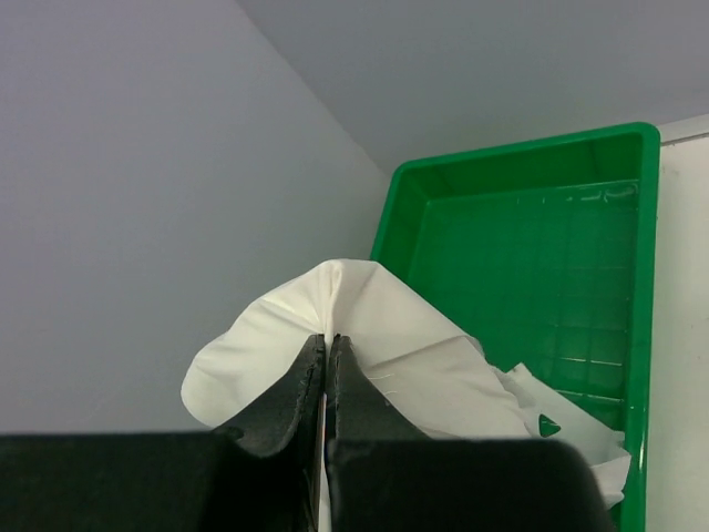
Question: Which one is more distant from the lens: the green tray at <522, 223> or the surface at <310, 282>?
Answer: The green tray at <522, 223>

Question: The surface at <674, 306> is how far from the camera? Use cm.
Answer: 33 centimeters

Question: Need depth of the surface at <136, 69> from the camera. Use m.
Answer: 0.31 meters

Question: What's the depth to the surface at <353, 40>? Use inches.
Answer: 16 inches

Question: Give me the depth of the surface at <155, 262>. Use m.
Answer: 0.31 meters

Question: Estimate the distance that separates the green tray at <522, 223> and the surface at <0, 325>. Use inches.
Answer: 16 inches

